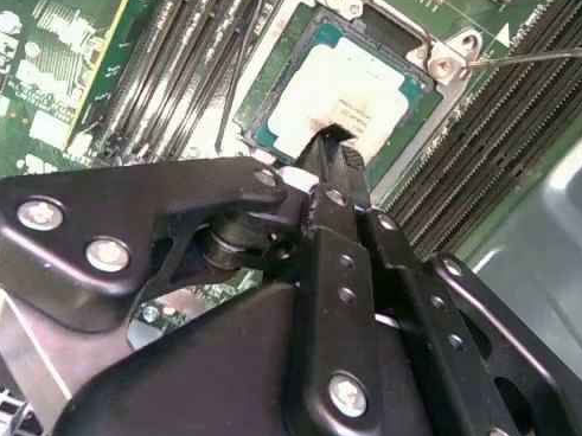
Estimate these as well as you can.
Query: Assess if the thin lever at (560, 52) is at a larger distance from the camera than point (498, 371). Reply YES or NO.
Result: YES
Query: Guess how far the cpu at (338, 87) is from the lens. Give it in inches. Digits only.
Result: 6.8
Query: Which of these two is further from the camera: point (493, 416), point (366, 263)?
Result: point (366, 263)
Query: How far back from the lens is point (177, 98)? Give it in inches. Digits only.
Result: 7.2
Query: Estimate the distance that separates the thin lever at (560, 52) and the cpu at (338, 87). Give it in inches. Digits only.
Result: 3.2
